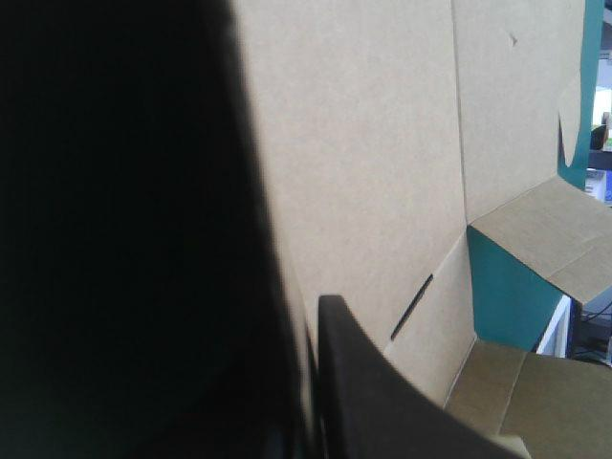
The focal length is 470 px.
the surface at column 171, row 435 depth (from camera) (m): 0.065
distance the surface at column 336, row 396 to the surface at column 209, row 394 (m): 0.020
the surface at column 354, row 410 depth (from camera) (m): 0.070
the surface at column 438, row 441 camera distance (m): 0.061
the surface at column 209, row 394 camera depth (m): 0.076
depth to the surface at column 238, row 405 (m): 0.072
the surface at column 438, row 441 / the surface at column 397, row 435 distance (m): 0.005
